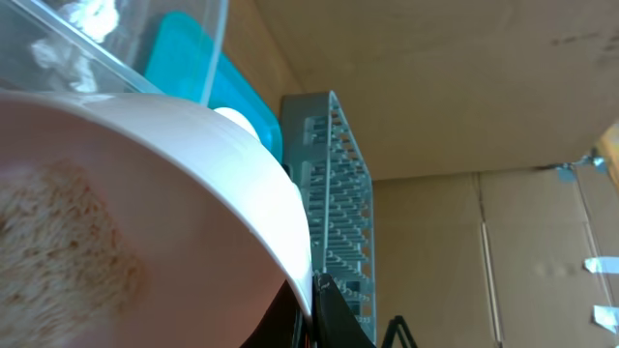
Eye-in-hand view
- the surface at (502,188) distance from lens: 112.4cm
- distance from camera to the surface at (496,72): 69.6cm
- farther from lens, the surface at (122,25) or the surface at (176,253): the surface at (122,25)
- the surface at (280,71) observed depth: 64.5cm
- depth order the surface at (365,234) vs the surface at (408,31) - farther: the surface at (365,234)
- straight-line distance the surface at (176,253) to the surface at (502,188): 123.8cm
- straight-line distance the surface at (408,31) to the surface at (496,72): 24.7cm
